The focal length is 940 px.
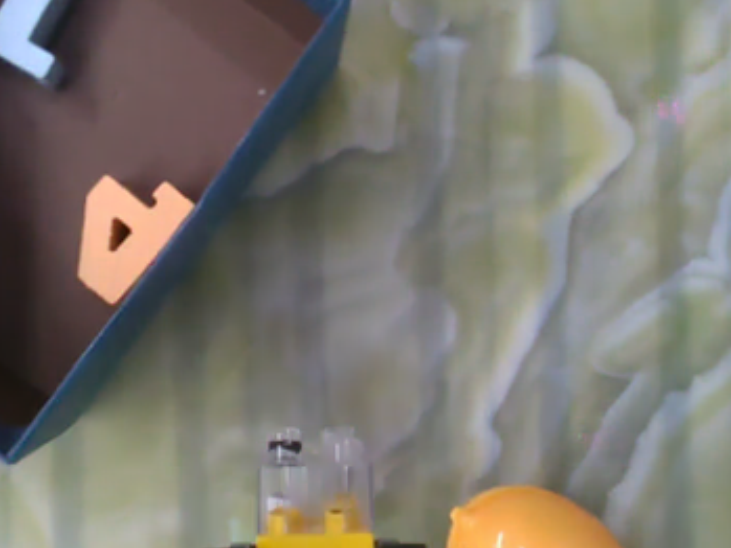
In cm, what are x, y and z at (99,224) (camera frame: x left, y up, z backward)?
(8.1, 1.5, -28.5)

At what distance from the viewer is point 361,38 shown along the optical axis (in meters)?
0.310

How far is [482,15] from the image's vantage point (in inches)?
12.30

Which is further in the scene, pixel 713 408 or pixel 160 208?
pixel 713 408

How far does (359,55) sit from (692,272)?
0.428 feet

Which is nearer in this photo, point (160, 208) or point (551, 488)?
point (160, 208)

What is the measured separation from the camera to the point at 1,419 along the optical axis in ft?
0.835

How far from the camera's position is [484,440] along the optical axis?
310mm

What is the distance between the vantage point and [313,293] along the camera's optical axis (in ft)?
1.008

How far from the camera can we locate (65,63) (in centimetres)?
30.0

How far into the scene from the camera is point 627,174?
315 mm

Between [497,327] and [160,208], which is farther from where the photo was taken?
[497,327]

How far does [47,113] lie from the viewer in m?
0.300

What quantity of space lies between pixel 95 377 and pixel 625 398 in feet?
0.556

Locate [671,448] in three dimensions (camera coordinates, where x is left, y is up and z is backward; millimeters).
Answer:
(-100, -58, -315)

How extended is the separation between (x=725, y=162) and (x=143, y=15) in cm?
19.5

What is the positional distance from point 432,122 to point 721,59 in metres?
0.097

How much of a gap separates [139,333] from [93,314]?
0.058 feet

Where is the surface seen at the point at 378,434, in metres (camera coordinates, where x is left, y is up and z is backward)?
(-0.004, -0.052, -0.308)

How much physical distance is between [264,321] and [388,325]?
1.59 inches

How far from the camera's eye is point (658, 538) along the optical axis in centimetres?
31.4
